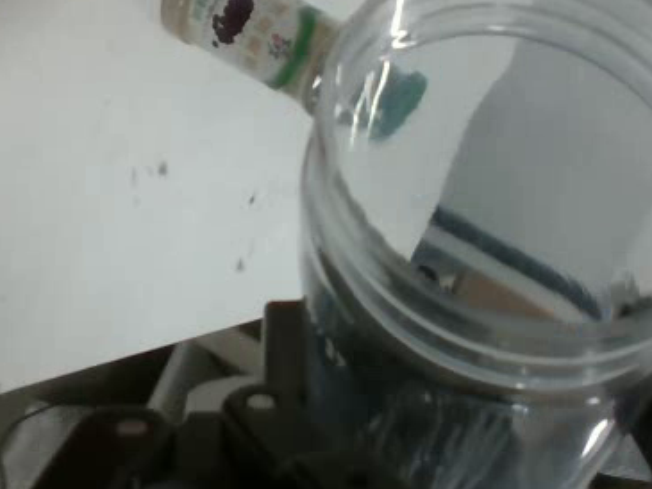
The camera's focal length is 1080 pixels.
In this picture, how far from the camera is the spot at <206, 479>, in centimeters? 13.8
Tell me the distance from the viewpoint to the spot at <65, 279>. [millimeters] 458
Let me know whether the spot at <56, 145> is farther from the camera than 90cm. Nope.
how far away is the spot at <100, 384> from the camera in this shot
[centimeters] 160.2
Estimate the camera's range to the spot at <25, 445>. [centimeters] 149.8
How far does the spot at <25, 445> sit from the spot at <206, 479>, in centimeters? 143.9
